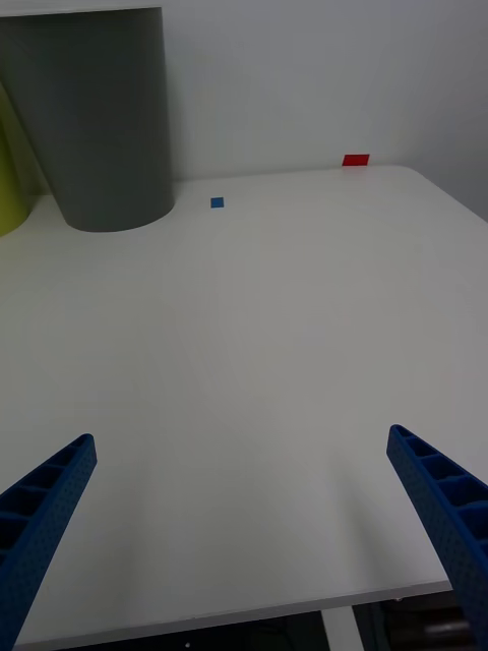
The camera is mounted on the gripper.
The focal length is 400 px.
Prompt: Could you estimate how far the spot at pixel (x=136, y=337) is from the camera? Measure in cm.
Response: The spot at pixel (x=136, y=337) lies at roughly 34.0 centimeters from the camera.

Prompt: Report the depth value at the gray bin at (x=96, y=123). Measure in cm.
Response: Along the camera's viewing axis, the gray bin at (x=96, y=123) is 40.4 centimeters out.

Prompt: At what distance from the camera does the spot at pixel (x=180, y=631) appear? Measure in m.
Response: Looking through the camera, the spot at pixel (x=180, y=631) is about 0.187 meters away.

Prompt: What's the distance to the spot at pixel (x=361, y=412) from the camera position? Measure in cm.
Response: Looking through the camera, the spot at pixel (x=361, y=412) is about 27.1 centimeters away.

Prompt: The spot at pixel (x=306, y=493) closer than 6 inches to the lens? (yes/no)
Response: No

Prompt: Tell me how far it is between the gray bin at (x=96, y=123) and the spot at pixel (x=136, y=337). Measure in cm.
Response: A straight line from the gray bin at (x=96, y=123) to the spot at pixel (x=136, y=337) would be 23.3 centimeters long.

